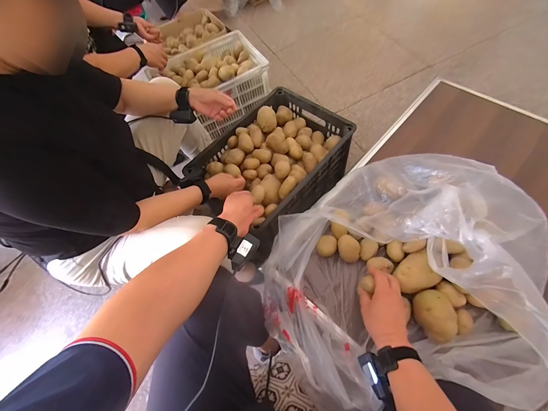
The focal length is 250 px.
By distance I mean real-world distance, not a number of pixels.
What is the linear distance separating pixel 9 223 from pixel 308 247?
1.950 feet

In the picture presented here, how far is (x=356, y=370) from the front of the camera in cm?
49.0

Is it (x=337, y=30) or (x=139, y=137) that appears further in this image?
(x=337, y=30)

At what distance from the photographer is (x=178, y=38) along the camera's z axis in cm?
147.9

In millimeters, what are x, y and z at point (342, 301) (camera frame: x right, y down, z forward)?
(166, 231, 611)

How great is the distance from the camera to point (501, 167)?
75.9 cm

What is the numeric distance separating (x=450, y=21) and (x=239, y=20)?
1.457m

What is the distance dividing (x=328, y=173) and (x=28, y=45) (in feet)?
2.645

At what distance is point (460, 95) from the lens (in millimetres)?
903

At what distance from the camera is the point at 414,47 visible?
153.9 centimetres

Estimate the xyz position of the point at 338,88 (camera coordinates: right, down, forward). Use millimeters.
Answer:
(353, -641, 1385)

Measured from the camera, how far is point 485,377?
44.3cm

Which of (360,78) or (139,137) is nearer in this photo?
(139,137)

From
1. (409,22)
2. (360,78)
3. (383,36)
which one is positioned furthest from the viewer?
(409,22)

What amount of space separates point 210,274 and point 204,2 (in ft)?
6.179

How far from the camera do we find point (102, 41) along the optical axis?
1103 mm

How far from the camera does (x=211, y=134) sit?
1210 millimetres

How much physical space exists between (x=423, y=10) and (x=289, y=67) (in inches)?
46.82

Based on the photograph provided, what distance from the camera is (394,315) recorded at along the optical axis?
1.511 feet

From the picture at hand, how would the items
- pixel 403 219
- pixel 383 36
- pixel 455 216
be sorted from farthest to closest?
1. pixel 383 36
2. pixel 403 219
3. pixel 455 216

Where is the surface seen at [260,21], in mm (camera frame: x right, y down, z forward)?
(-97, -1286, 1772)

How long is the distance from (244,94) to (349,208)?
76.6 centimetres

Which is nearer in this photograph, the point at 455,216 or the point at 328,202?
the point at 455,216
